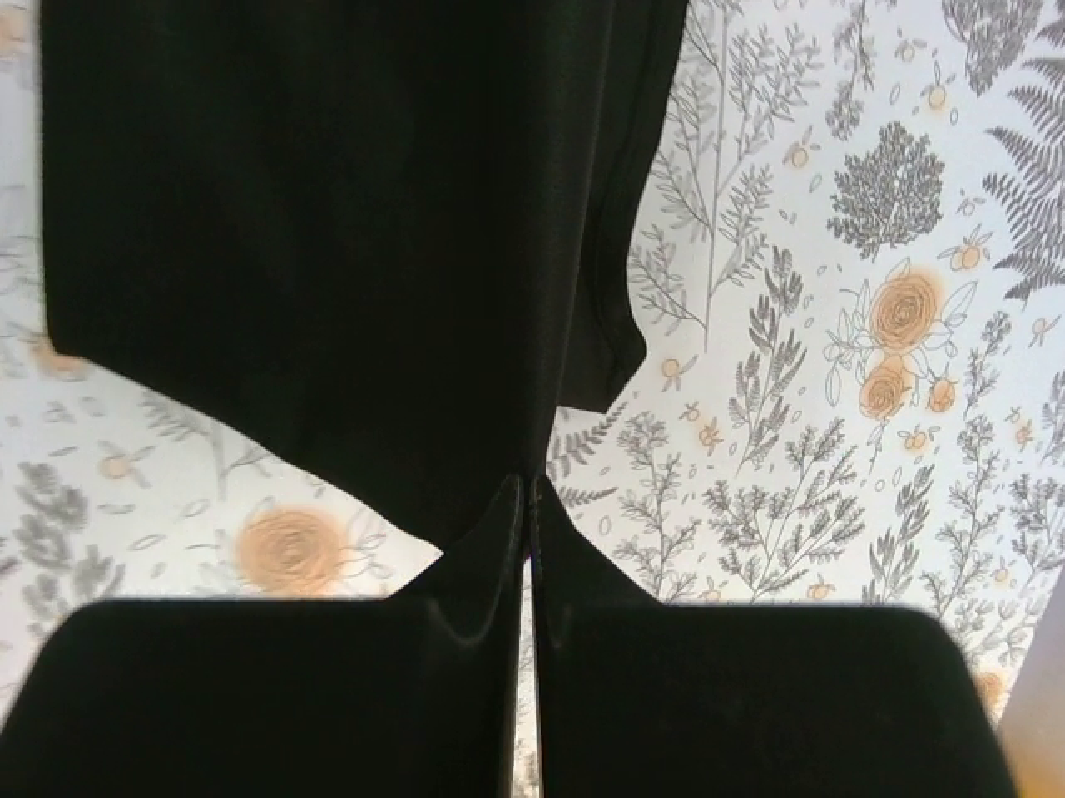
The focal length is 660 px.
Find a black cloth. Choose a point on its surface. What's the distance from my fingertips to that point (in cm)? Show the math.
Where the fingertips would meet: at (527, 490), depth ≈ 14.9 cm
Black cloth: at (338, 220), depth ≈ 22.4 cm
Forward = object depth − fingertip depth = 22.4 − 14.9 = 7.5 cm
Right of the fingertips ≈ -6.5 cm
Down from the fingertips ≈ -8.3 cm
Distance = √(forward² + right² + down²) = √(7.5² + (-6.5)² + (-8.3)²) = 12.9 cm
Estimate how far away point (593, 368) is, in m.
0.286
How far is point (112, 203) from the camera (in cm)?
22.1
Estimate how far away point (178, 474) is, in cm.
26.3
